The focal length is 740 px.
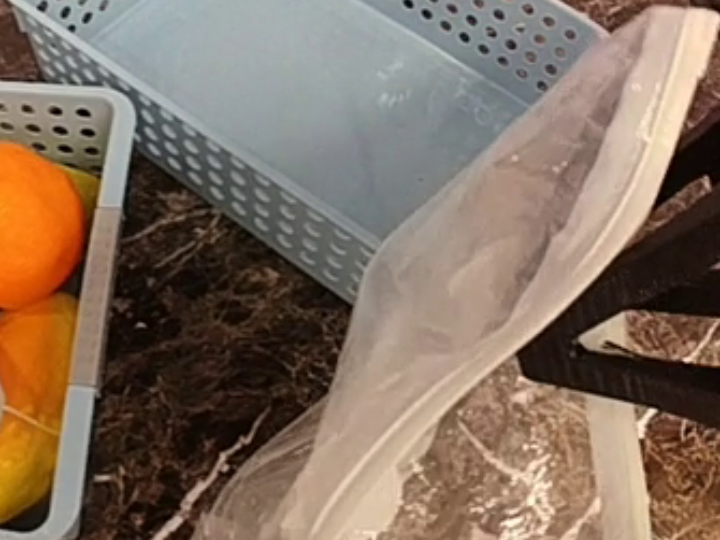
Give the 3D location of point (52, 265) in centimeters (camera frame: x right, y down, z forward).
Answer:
(-12.5, 0.0, 28.4)

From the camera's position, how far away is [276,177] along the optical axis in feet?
1.047

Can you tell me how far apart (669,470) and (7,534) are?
1.076ft

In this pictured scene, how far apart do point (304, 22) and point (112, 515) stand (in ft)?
1.078

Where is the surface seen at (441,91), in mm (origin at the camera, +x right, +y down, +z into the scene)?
(53, -114, 464)

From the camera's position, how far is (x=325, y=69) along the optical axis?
17.95 inches

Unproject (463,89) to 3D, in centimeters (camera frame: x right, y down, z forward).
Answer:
(6.8, -11.6, 46.6)

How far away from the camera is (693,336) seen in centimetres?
41.5

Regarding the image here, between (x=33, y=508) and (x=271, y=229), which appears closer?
(x=33, y=508)

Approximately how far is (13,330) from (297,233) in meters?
0.141

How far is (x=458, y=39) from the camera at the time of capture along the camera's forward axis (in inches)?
18.27

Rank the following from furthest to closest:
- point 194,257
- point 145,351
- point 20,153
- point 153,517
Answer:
point 194,257, point 145,351, point 153,517, point 20,153

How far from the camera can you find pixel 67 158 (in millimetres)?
363

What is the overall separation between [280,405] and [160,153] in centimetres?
14.9

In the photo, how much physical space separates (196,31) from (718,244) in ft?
1.283

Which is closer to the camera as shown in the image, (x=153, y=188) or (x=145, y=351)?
(x=145, y=351)

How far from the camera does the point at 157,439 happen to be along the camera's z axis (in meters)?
0.342

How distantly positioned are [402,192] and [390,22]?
13.6 cm

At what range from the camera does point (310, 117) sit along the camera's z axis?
43.8 centimetres

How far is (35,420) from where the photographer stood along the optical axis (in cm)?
28.3

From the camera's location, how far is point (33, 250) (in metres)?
0.275

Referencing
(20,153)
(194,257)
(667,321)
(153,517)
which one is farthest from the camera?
(667,321)

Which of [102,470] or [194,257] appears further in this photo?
[194,257]
